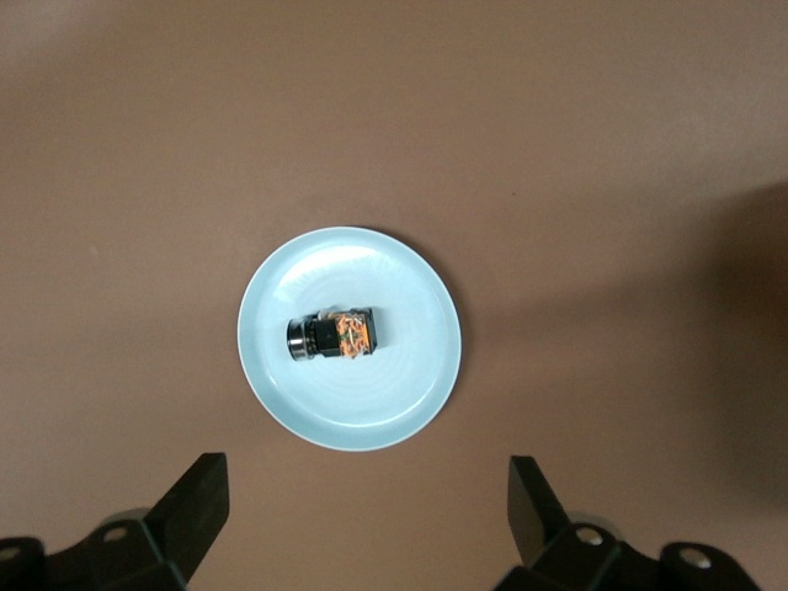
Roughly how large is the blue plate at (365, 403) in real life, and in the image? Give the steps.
Physical size ≈ 18.5 cm
Edge pixels: (349, 228), (349, 450)
Size in pixels = 450 − 228 = 222 px
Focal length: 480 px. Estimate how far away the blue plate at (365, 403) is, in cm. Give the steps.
Depth = focal length × physical size / size in pixels = 480 × 18.5 / 222 = 40.0 cm
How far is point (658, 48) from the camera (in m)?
0.334
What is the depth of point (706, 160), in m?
0.340
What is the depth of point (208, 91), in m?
0.387
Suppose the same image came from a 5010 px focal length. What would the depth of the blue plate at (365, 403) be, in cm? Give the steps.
Depth = focal length × physical size / size in pixels = 5010 × 18.5 / 222 = 417.5 cm
